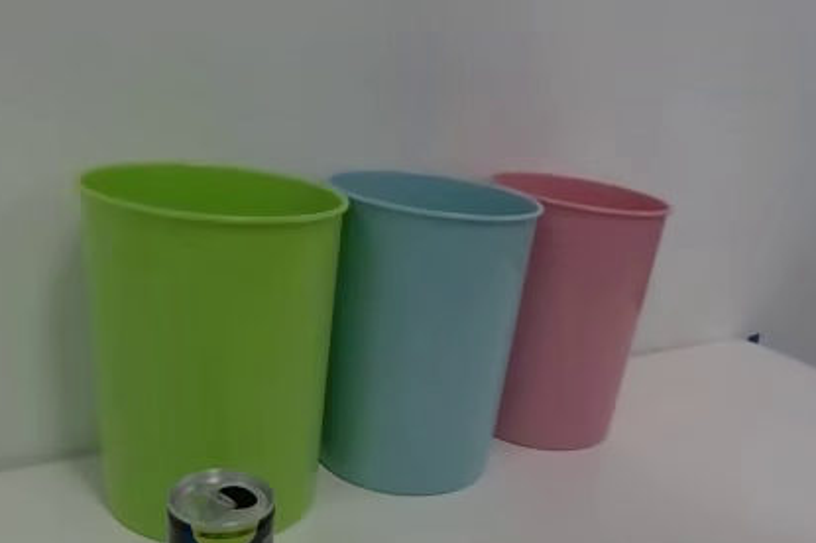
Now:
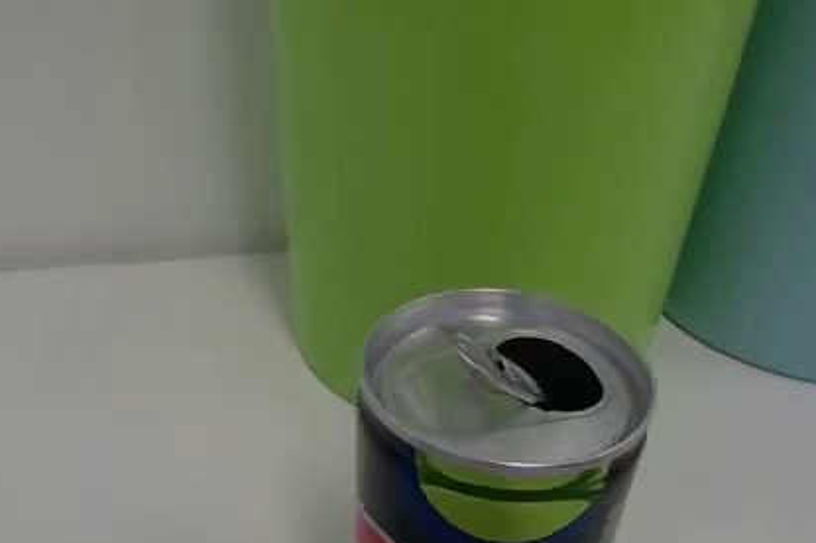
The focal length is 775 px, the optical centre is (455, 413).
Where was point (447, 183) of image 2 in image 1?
[190, 420]
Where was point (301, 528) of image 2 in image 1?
out of view
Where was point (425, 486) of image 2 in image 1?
[196, 538]
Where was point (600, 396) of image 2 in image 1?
[256, 501]
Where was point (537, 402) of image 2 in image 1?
[233, 507]
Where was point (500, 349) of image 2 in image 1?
[219, 491]
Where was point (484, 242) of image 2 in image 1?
[211, 444]
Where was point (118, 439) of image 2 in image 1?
out of view
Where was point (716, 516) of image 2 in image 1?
out of view
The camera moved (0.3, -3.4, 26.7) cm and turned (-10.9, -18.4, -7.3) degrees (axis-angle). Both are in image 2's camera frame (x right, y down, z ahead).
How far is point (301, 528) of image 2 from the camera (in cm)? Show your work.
In image 1: out of view, so can't triangulate
Depth ≈ 23.9 cm
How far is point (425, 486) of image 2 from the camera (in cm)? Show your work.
In image 1: (196, 538)
Lens distortion: small
Without the rotation = (196, 538) rotated by (10.9, 18.4, 7.3) degrees = (451, 370)
Parallax in y = 370 - 486 = -116 px
Pixels from centre = 370 - 413 = -43 px
Depth = (focal length * move down - pixels from centre * move ahead) / parallax = (775 * (-3.4) - (-43) * 26.7) / (-116) = (-2635 - (-1148.1)) / (-116) = -1486.9 / (-116) = 12.8 cm
